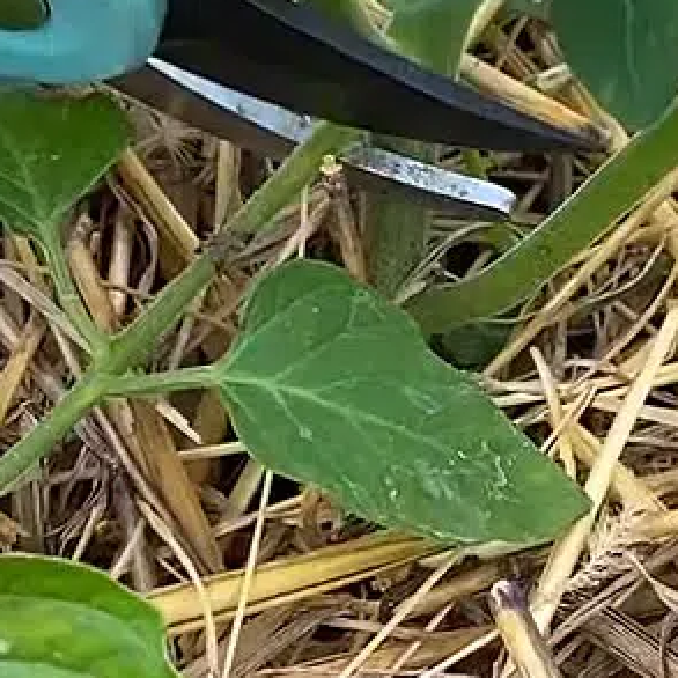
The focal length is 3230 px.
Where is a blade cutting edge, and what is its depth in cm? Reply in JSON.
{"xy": [297, 128], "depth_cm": 39.2}
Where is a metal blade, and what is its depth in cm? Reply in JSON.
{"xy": [318, 59], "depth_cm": 35.8}
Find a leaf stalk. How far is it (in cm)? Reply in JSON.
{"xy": [123, 348], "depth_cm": 36.7}
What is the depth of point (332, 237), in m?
0.435
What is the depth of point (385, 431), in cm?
36.0
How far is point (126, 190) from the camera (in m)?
0.434
